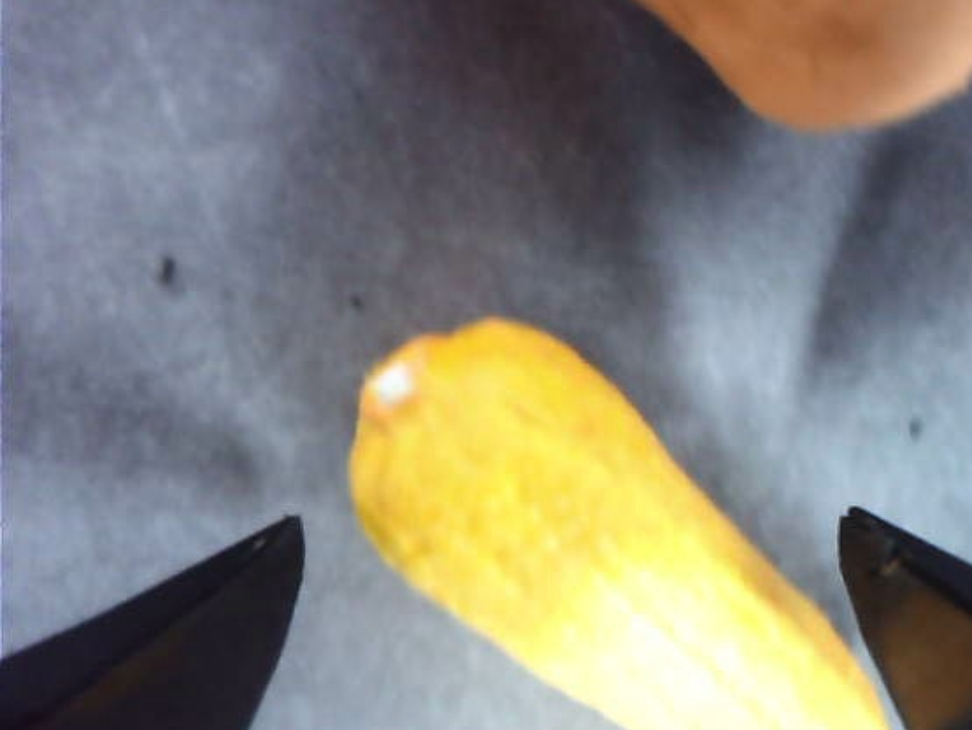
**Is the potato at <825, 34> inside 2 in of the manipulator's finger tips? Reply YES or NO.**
NO

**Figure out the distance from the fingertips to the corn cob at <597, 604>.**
0.7 in

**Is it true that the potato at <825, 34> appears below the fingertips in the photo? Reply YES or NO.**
NO

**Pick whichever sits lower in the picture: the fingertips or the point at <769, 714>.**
the point at <769, 714>

